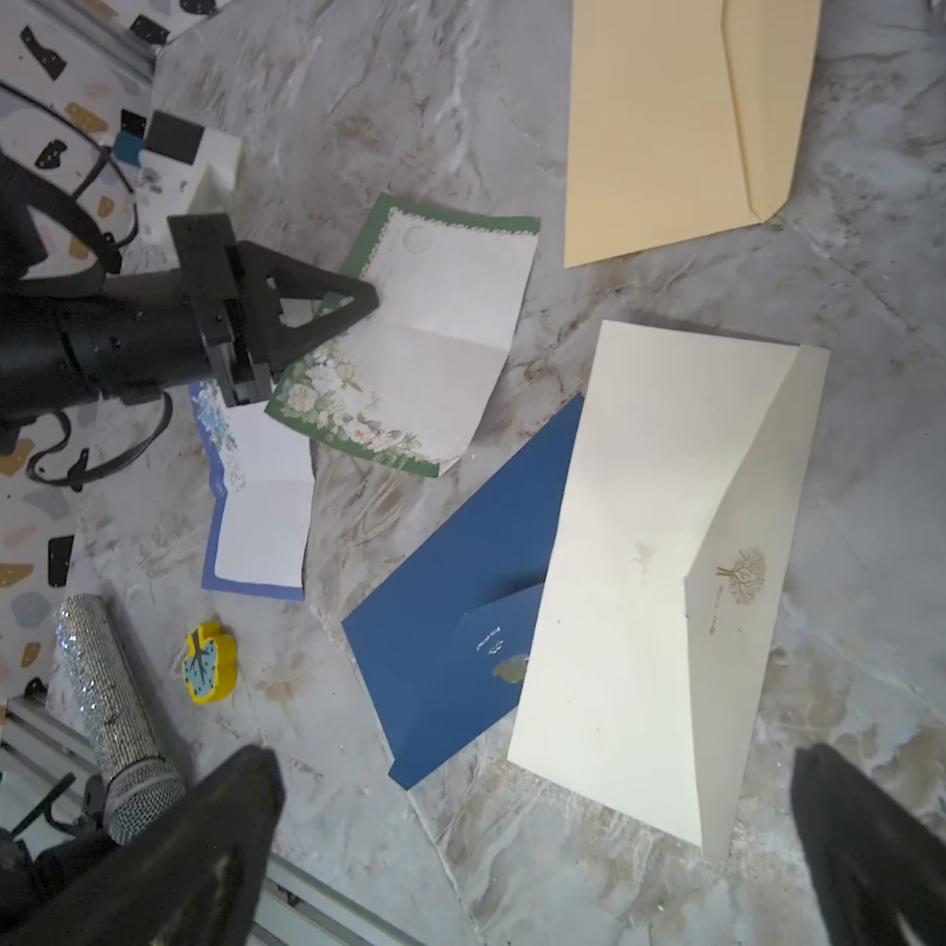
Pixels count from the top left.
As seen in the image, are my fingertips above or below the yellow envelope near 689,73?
below

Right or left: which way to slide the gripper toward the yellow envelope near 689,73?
right

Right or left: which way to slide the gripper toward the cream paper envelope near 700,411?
right

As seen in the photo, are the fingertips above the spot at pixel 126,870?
yes

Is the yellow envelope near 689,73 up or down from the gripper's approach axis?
up

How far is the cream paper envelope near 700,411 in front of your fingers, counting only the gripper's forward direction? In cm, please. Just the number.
18.6

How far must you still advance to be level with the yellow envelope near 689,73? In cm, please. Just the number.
29.3

